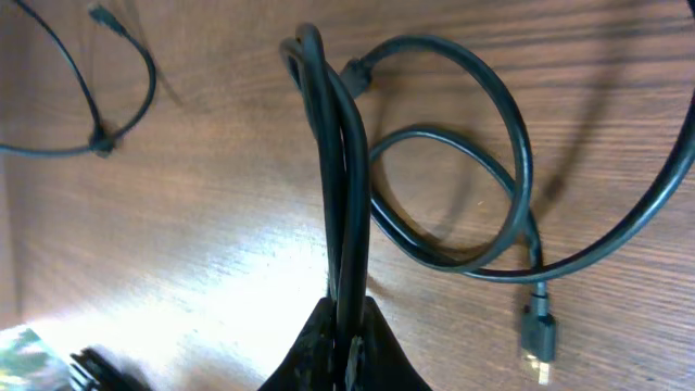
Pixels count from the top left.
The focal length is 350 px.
the spot at pixel <634, 28> distance to camera (inches): 5.2
Euclidean the spot at pixel <458, 237>–the spot at pixel <192, 87> (inches): 9.8
the spot at pixel <152, 16> to the spot at pixel <376, 279> straight line (inches): 12.5
depth reading for the spot at pixel <376, 279> (inches): 8.2
3D distance between the spot at pixel <634, 28> and the spot at pixel <664, 327> (inches): 4.5
the spot at pixel <192, 87> depth from viewpoint (inches): 11.8
the spot at pixel <152, 16> behind the spot at pixel <519, 263> (depth) (inches): 6.5
lens-to-spot at pixel <664, 327> distance (inches): 5.3
